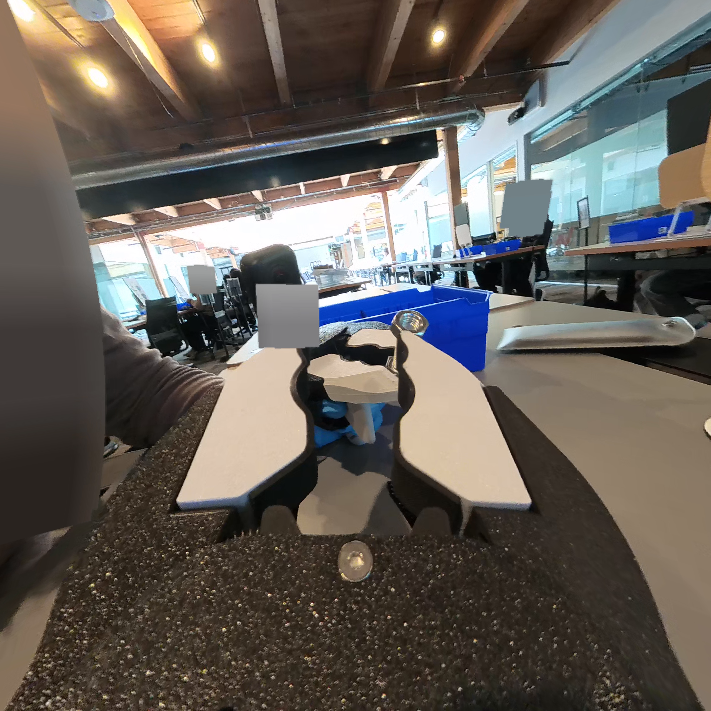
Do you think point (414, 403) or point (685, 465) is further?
point (685, 465)

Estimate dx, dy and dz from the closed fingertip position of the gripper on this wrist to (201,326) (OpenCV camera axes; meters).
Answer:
(-2.178, -0.396, 4.081)

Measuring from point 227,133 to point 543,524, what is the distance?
5.49 m

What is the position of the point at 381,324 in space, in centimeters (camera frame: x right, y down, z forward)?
(2.1, -2.5, 24.4)

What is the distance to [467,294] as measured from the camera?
424mm

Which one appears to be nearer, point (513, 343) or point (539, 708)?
point (539, 708)

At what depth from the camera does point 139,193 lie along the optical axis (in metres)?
4.59

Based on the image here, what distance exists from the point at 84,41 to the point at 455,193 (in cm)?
476.3

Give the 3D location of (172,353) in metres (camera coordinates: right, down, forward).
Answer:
(-2.174, -0.020, 3.549)

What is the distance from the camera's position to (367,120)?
168.44 inches

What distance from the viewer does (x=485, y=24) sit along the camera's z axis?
3382mm

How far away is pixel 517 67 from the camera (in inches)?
172.83

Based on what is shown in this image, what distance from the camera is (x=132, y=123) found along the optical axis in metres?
3.84

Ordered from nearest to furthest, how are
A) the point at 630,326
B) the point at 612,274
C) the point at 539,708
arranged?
the point at 539,708 → the point at 630,326 → the point at 612,274

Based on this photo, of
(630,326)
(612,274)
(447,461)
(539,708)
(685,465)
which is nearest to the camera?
(539,708)

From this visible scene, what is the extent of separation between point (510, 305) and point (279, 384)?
2.458ft

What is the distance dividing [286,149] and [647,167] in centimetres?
443.2

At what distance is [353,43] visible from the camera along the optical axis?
3443 millimetres

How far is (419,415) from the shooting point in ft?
0.27

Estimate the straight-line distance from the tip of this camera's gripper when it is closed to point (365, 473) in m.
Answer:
0.15

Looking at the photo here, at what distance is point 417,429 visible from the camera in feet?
0.25

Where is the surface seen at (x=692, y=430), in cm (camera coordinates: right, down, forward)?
(25.4, 5.6, 22.5)

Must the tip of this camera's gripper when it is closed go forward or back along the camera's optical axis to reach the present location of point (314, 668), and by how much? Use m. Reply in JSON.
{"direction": "back", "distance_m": 0.105}

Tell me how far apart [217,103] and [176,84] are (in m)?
0.69

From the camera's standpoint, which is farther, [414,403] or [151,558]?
[414,403]

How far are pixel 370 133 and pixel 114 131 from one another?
3.37 m

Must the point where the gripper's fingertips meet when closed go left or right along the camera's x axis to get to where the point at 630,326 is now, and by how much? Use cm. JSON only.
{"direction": "right", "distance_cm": 36.7}
